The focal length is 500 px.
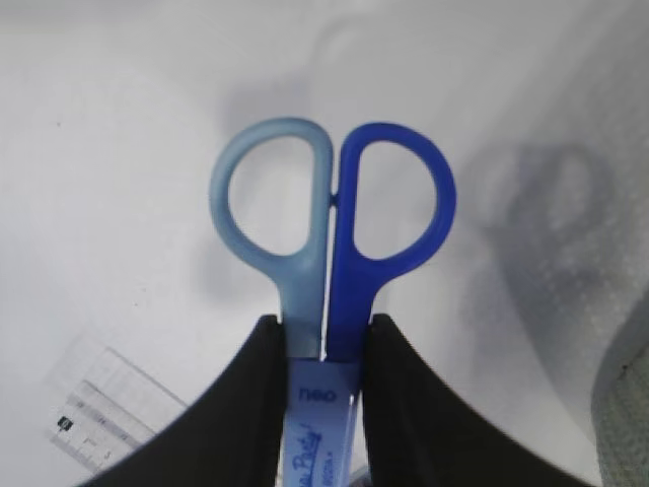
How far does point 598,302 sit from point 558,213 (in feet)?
0.12

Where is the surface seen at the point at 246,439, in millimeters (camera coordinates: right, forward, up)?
(-11, 70, -30)

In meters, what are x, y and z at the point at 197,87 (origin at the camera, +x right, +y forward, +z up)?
(-0.045, 0.173, 0.047)

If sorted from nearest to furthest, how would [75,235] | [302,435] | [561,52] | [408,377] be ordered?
[408,377] < [302,435] < [561,52] < [75,235]

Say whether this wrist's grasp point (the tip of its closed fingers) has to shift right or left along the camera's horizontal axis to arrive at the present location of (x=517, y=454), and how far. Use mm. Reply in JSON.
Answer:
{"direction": "right", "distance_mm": 26}

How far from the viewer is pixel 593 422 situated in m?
0.19

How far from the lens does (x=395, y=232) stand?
0.18 meters

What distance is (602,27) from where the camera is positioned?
161mm

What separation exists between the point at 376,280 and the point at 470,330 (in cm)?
9.7

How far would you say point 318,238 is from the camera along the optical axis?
10.5cm

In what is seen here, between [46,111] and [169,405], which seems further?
[169,405]

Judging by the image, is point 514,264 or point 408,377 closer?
point 408,377

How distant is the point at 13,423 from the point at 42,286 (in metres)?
0.06

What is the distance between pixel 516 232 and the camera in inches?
7.06

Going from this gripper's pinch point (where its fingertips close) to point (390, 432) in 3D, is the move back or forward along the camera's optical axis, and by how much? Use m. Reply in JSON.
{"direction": "back", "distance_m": 0.036}

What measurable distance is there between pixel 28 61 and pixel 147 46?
1.67 inches

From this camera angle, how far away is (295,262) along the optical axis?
0.11 m

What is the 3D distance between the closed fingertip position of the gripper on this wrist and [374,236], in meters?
0.07

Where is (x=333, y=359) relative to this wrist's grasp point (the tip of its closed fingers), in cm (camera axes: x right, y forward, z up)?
(0.3, -1.2, -0.4)

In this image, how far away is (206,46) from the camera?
16.9cm

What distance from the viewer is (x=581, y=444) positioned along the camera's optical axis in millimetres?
197

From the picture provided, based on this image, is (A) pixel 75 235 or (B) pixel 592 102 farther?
(A) pixel 75 235

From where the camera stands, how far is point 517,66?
166 mm

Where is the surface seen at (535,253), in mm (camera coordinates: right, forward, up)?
(75, 181, -10)

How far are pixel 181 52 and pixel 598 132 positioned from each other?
0.473ft

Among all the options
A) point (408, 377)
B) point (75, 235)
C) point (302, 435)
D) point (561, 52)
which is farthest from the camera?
point (75, 235)

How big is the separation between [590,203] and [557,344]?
0.178 feet
